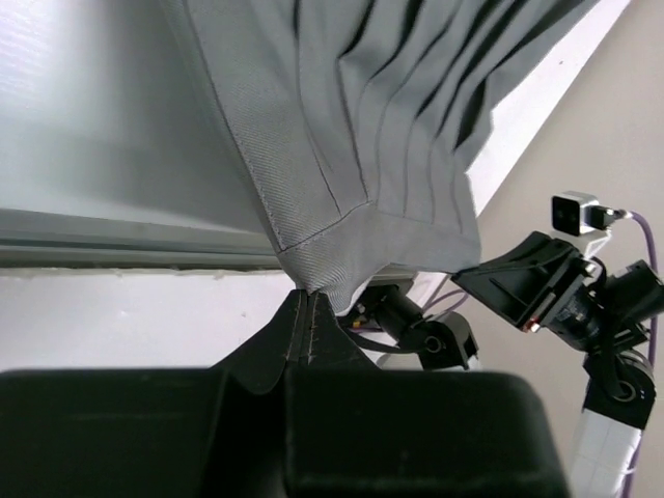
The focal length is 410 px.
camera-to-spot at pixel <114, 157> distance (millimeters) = 196
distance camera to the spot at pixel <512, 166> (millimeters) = 763
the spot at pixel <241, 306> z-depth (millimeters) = 356
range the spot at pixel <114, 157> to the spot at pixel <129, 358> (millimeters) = 158
